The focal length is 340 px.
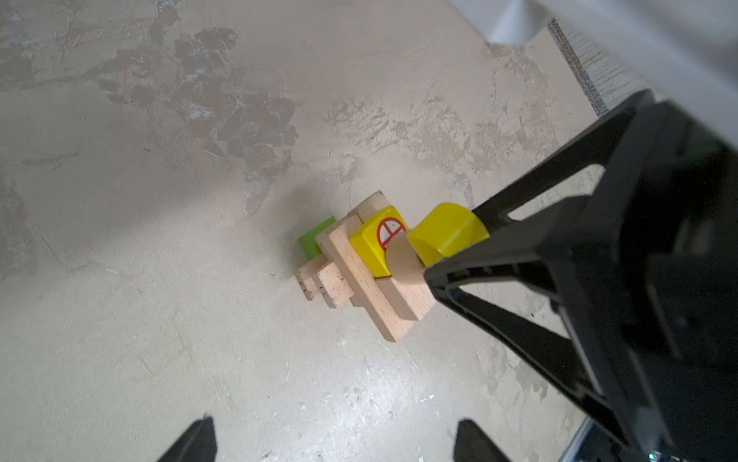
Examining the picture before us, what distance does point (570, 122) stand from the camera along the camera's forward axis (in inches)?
20.38

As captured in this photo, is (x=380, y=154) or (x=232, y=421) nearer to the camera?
(x=232, y=421)

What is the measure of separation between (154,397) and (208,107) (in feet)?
0.72

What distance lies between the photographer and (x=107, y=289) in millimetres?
231

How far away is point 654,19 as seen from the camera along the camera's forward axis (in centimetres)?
7.0

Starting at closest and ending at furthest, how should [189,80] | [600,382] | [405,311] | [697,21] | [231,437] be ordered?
[697,21] → [600,382] → [405,311] → [231,437] → [189,80]

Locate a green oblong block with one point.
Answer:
(315, 237)

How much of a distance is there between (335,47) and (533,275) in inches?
13.33

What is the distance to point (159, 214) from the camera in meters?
0.25

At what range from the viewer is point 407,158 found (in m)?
0.37

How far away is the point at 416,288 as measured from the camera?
0.669ft

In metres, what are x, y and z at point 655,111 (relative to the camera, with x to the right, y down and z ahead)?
(0.083, -0.033, 0.107)

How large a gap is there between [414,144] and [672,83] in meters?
0.32

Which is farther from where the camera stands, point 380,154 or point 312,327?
point 380,154

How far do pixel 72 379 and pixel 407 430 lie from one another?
0.869 feet

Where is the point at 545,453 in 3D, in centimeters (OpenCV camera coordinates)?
(17.9, 21.3, 38.2)

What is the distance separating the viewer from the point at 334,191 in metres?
0.33

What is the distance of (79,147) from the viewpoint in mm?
236
